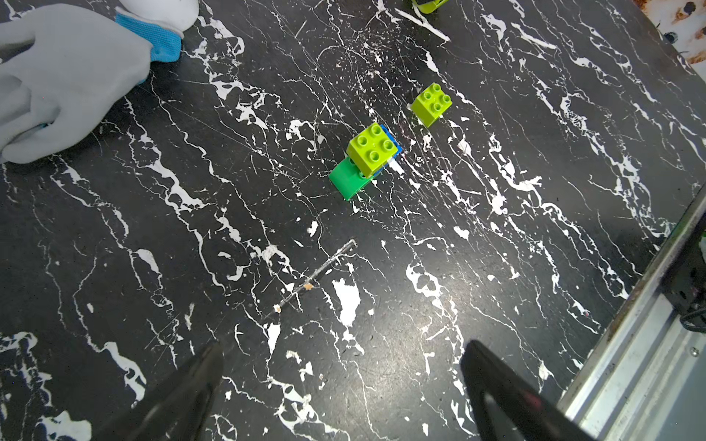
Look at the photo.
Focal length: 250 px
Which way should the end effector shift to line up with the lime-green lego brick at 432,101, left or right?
right
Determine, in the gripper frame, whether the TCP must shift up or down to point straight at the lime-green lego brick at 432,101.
up
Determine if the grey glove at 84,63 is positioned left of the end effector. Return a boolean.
true
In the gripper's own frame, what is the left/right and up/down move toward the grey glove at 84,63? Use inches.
left by 9.0 in, then up by 4.1 in
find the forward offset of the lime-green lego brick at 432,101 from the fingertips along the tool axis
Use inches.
9.2 in
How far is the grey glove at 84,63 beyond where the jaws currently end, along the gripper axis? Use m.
0.187 m
